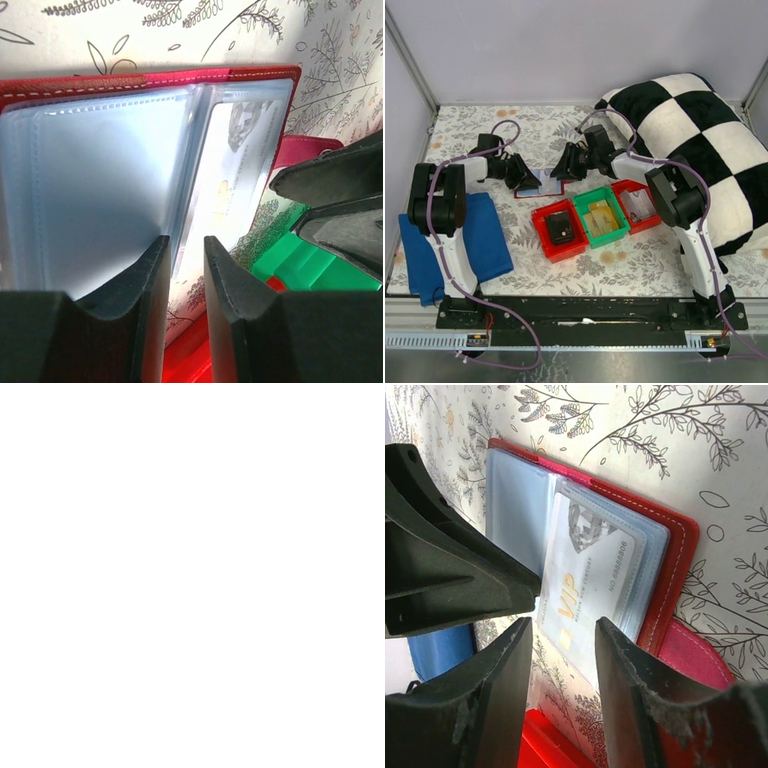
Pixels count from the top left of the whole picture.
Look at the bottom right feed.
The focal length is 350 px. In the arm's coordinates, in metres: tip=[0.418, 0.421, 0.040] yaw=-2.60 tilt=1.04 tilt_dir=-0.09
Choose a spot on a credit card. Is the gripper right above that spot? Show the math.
Credit card: at (585, 585)
Going straight down, the gripper lands at: (603, 609)
Offset right in the image ≈ -0.012 m
Offset up in the image ≈ 0.009 m
Image right, in the arm's axes = (cos(yaw), sin(yaw)) = (cos(-2.60), sin(-2.60)) = (-0.857, -0.516)
Image up, in the arm's axes = (-sin(yaw), cos(yaw)) = (0.516, -0.857)
Move = offset right × image right + offset up × image up = -0.012 × (-0.857, -0.516) + 0.009 × (0.516, -0.857) = (0.015, -0.002) m
New position = tip + move = (0.418, 0.421) + (0.015, -0.002) = (0.433, 0.419) m
Distance to move = √(0.015² + (-0.002)²) = 0.015 m
Lined up (within 0.02 m)? 0.015 < 0.02, so yes
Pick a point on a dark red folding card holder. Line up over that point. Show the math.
Dark red folding card holder: at (679, 556)
Going straight down, the gripper lands at: (603, 609)
Offset right in the image ≈ 0.033 m
Offset up in the image ≈ 0.032 m
Image right, in the arm's axes = (cos(yaw), sin(yaw)) = (cos(-2.60), sin(-2.60)) = (-0.857, -0.516)
Image up, in the arm's axes = (-sin(yaw), cos(yaw)) = (0.516, -0.857)
Move = offset right × image right + offset up × image up = 0.033 × (-0.857, -0.516) + 0.032 × (0.516, -0.857) = (-0.012, -0.044) m
New position = tip + move = (0.418, 0.421) + (-0.012, -0.044) = (0.406, 0.377) m
Distance to move = √((-0.012)² + (-0.044)²) = 0.046 m
Lined up to begin with (within 0.02 m)? 0.046 ≥ 0.02, so no
